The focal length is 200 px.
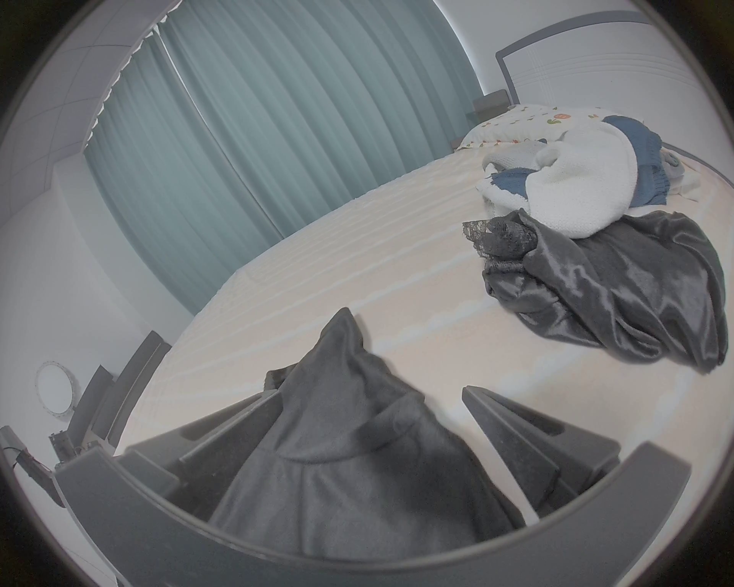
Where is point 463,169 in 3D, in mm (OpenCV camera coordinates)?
(279, -362, 484)

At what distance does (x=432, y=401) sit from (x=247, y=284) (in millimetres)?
748

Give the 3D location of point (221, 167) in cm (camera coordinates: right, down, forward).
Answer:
(-99.4, -86.2, 101.5)

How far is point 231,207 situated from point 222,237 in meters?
0.277

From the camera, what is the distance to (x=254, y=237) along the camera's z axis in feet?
4.410

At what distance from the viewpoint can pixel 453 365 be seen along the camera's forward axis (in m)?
0.136

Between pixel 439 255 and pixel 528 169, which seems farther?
pixel 439 255

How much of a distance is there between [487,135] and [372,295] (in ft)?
2.842

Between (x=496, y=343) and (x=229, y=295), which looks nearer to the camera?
(x=496, y=343)

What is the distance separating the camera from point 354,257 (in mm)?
363

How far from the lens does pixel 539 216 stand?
11.6 centimetres

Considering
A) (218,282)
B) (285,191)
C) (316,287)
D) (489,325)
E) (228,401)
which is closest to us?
(489,325)

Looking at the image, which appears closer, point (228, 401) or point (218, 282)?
point (228, 401)

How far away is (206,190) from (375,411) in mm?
1739

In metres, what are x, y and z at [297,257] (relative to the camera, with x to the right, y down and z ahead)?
(-0.209, -0.108, 0.574)

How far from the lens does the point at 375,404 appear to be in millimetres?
131

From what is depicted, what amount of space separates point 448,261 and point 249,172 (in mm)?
1438

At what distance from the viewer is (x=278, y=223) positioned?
1297mm

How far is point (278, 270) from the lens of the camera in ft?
1.925

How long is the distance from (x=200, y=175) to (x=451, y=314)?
176.1 cm

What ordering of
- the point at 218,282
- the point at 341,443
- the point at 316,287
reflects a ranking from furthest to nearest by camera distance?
the point at 218,282
the point at 316,287
the point at 341,443

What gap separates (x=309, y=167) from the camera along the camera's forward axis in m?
1.091

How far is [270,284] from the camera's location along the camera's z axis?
51.1 centimetres
